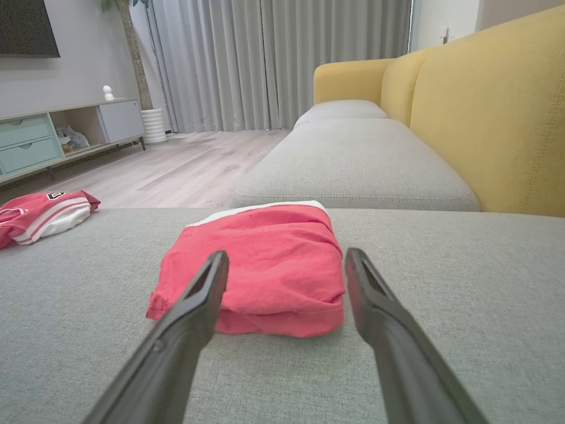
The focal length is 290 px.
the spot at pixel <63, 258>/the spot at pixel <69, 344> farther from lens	The spot at pixel <63, 258>
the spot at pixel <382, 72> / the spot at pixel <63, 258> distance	2.7 m
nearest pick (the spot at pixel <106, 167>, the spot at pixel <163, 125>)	The spot at pixel <106, 167>
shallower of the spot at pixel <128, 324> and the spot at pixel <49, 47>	The spot at pixel <128, 324>
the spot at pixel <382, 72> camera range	2.5 m
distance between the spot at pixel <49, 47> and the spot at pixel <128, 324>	3.0 m
